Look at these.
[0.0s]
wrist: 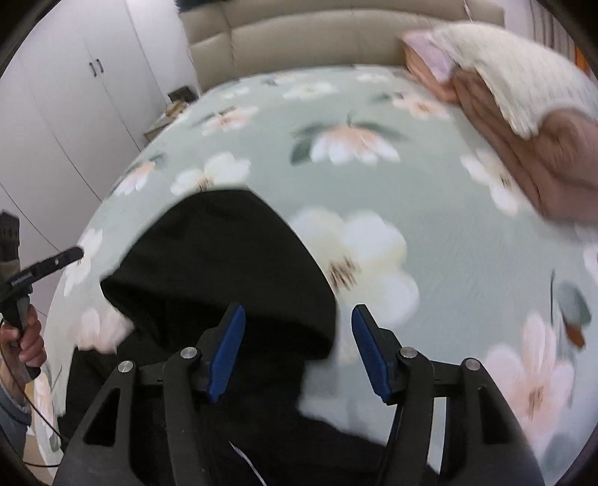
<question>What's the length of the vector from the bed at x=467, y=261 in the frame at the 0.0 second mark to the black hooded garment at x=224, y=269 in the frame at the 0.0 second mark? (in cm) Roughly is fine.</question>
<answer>27 centimetres</answer>
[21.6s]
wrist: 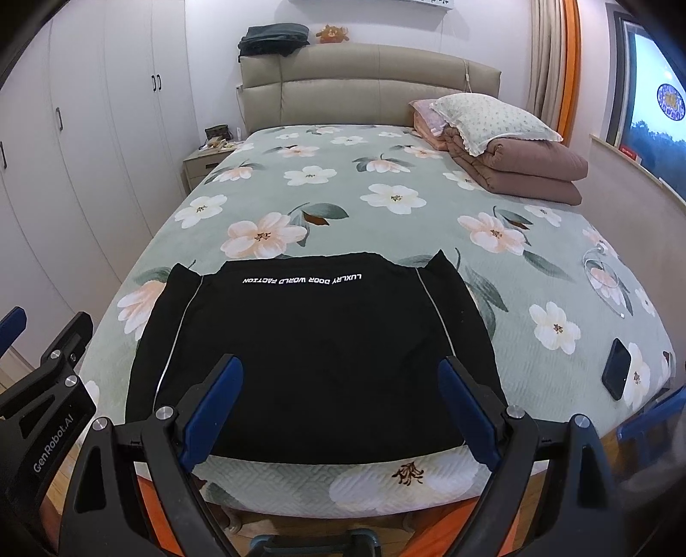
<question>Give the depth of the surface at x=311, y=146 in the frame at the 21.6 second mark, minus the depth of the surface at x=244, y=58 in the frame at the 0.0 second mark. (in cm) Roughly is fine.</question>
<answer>33 centimetres</answer>
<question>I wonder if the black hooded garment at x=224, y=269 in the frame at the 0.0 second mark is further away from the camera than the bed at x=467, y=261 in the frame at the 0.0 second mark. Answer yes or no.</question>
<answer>no</answer>
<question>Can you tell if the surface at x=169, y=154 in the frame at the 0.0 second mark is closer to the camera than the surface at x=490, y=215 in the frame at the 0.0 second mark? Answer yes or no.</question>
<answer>no</answer>
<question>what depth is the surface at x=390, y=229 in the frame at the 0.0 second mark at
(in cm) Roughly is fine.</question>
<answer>27 centimetres</answer>
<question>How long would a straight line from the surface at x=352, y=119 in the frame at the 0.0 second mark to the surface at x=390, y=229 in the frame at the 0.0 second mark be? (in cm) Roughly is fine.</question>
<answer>34 centimetres</answer>
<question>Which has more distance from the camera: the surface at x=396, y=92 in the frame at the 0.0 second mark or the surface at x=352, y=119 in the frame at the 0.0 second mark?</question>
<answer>the surface at x=396, y=92 in the frame at the 0.0 second mark</answer>
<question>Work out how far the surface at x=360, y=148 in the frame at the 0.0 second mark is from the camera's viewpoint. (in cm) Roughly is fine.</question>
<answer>39 centimetres</answer>
